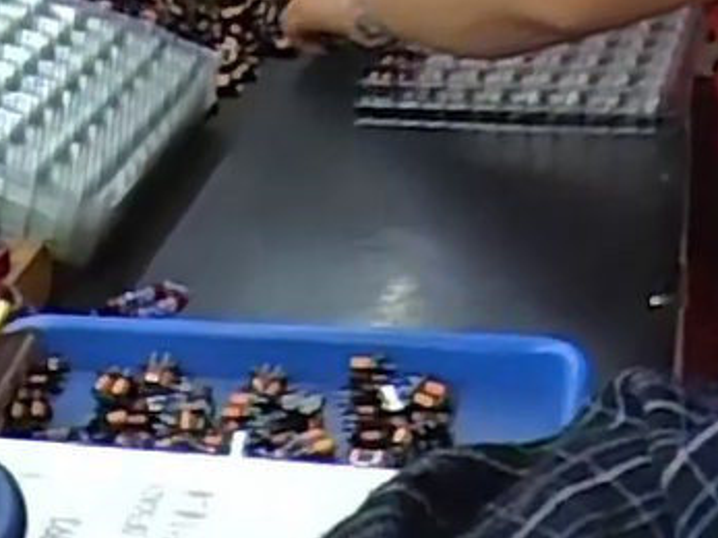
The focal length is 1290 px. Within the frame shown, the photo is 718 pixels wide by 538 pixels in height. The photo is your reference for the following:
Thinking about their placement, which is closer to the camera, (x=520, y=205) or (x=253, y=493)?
(x=253, y=493)

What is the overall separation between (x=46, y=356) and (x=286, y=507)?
33.7cm

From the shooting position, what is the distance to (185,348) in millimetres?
717

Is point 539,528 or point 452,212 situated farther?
point 452,212

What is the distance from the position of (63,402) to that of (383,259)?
248 millimetres

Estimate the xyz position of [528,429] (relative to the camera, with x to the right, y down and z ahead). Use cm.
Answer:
(8.4, 8.0, 65.4)

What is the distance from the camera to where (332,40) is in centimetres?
105.6

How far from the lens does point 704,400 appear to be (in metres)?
0.341

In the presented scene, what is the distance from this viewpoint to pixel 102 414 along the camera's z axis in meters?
0.673

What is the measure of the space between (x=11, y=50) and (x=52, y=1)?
9.6 cm

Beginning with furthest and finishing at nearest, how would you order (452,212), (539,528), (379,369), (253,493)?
(452,212) > (379,369) > (253,493) > (539,528)

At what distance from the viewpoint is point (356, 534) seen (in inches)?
11.34

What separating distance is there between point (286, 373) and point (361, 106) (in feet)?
1.153

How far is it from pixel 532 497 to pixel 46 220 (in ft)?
1.756

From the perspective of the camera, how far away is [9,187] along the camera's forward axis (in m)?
0.789

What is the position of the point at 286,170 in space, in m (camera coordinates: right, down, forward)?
(-0.054, -0.073, 0.956)

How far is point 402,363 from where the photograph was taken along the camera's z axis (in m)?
0.683

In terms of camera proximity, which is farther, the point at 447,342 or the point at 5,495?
the point at 447,342

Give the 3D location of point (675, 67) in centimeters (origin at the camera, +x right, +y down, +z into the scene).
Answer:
(22.6, -14.5, 94.1)

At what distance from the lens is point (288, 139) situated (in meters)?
0.987

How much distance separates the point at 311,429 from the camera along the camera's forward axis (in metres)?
0.653

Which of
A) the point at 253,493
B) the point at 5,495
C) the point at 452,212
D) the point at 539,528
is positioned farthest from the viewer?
the point at 452,212

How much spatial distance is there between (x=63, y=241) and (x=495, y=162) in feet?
1.029
